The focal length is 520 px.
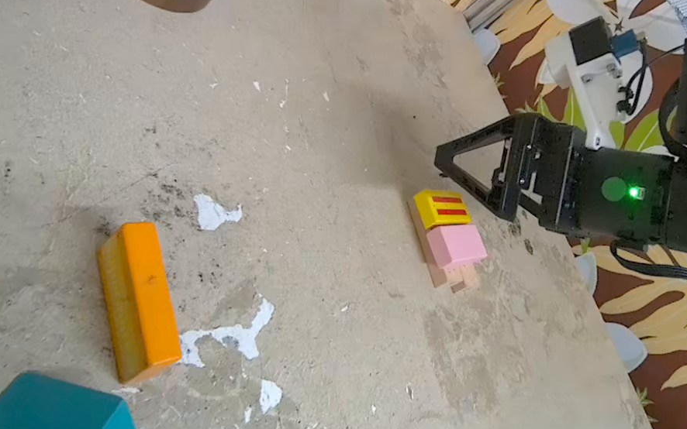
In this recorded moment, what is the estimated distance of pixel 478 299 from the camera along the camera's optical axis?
46.7 cm

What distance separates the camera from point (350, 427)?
0.311 metres

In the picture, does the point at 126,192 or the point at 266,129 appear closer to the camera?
the point at 126,192

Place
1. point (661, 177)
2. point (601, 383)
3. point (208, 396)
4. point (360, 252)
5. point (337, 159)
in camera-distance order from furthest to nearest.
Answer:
point (601, 383) → point (337, 159) → point (360, 252) → point (661, 177) → point (208, 396)

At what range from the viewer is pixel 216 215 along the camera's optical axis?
31.0cm

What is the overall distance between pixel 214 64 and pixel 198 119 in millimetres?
50

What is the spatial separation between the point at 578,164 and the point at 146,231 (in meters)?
0.259

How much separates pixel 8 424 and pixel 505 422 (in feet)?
1.102

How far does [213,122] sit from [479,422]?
0.277 meters

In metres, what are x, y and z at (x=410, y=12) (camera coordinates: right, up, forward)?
(0.087, 0.240, 0.641)

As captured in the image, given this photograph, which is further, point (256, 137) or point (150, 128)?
point (256, 137)

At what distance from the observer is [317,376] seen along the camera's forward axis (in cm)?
31.0

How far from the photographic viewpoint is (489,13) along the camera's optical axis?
0.834 metres

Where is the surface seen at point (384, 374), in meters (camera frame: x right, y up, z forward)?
(0.029, -0.097, 0.348)

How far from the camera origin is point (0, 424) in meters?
0.205

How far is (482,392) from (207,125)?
10.97 inches

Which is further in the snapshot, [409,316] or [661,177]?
[409,316]

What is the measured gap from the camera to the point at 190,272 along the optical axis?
0.284 m

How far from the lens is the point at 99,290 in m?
0.252

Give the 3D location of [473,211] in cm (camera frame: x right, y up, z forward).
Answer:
(13.8, 0.3, 53.4)

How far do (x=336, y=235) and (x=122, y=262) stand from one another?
0.159 metres

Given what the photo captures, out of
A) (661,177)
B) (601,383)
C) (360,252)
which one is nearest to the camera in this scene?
(661,177)

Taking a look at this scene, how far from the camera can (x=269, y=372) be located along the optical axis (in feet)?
0.956
